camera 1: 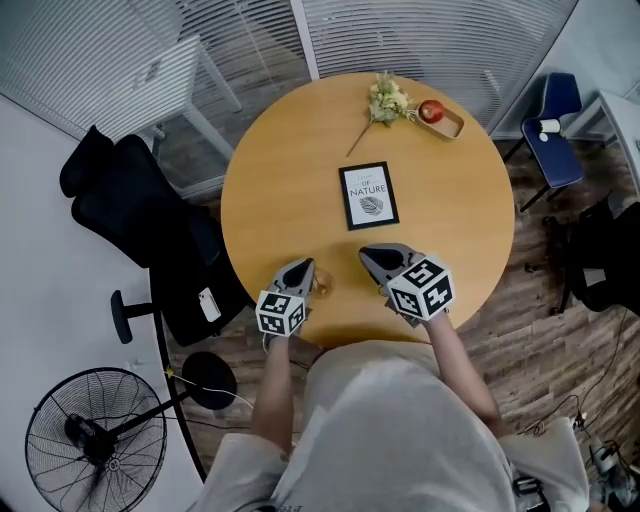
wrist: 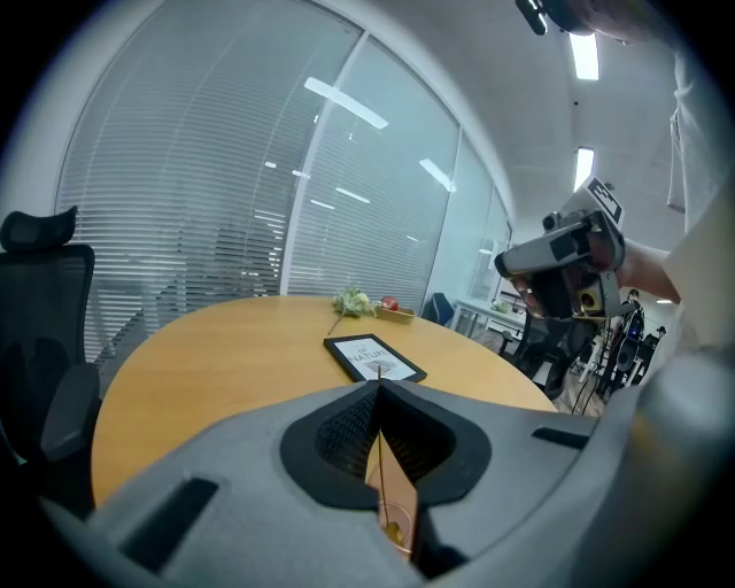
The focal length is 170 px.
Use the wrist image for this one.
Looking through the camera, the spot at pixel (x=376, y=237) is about 92cm away.
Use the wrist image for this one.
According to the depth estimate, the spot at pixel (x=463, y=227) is 148cm from the camera.
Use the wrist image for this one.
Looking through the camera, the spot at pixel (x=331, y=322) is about 54cm away.
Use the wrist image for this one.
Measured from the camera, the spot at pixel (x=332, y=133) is 60cm away.
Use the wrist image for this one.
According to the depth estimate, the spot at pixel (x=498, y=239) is 227cm from the camera.
